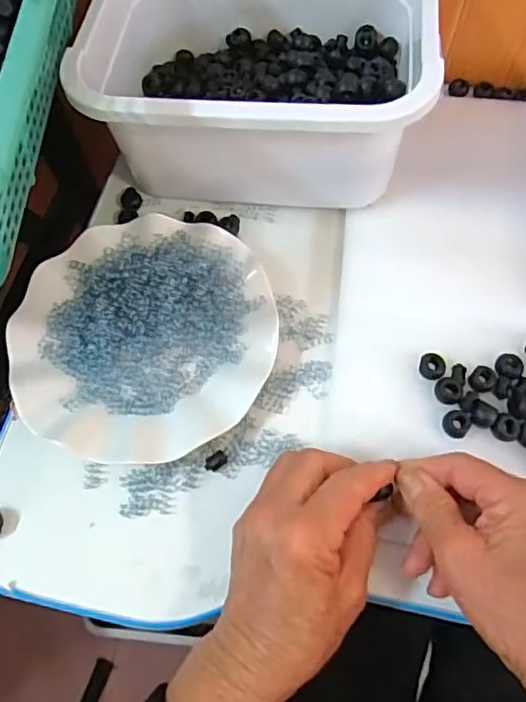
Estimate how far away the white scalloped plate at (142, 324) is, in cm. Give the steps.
Edges: (5, 336), (279, 336)
Real size ≈ 19.5 cm
Apparent size = 279 − 5 = 274 px
Focal length ≈ 580 px
Distance from the camera = focal length × real size ÷ apparent size = 580 × 19.5 ÷ 274 = 41.3 cm
